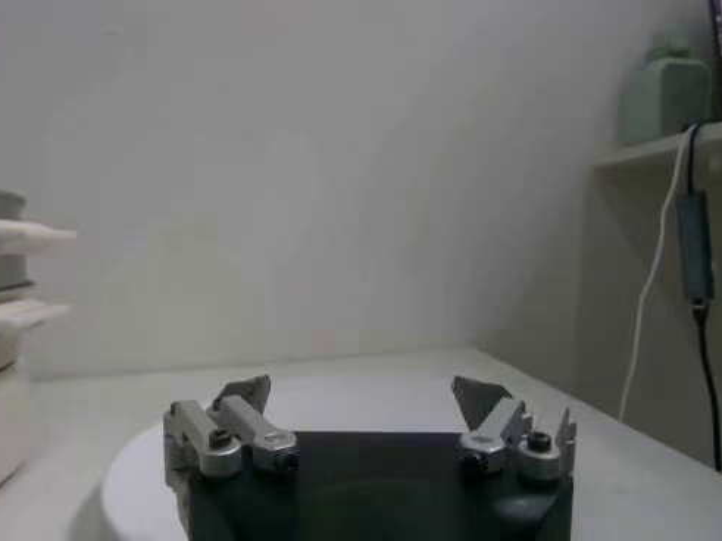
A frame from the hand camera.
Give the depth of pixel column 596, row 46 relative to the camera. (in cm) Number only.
76.5
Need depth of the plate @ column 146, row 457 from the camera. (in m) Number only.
0.316
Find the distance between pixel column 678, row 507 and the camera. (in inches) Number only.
11.3
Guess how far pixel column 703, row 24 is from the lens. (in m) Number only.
0.798
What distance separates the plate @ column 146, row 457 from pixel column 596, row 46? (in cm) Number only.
82.3
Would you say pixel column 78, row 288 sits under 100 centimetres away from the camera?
Yes
